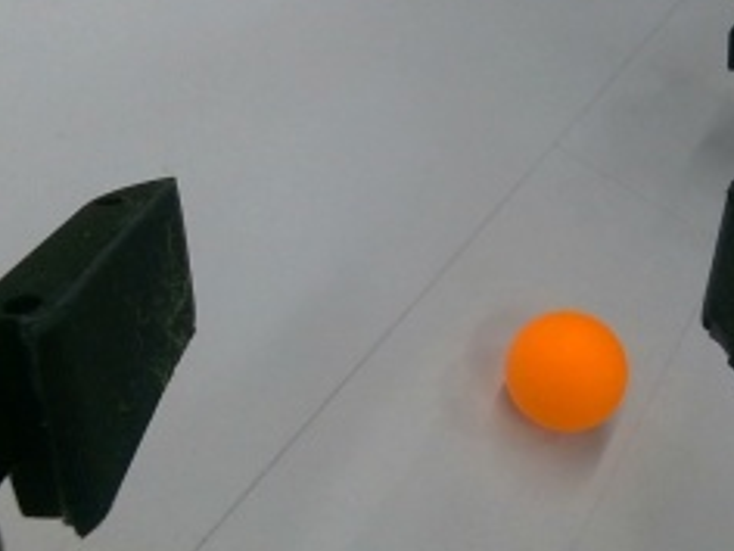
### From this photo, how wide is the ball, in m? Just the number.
0.039

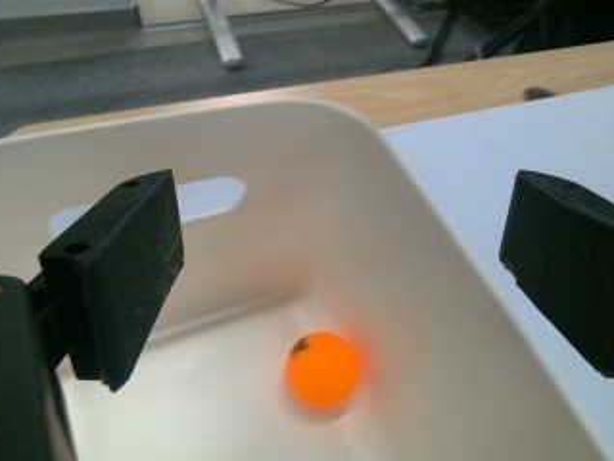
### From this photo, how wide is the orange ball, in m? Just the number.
0.040

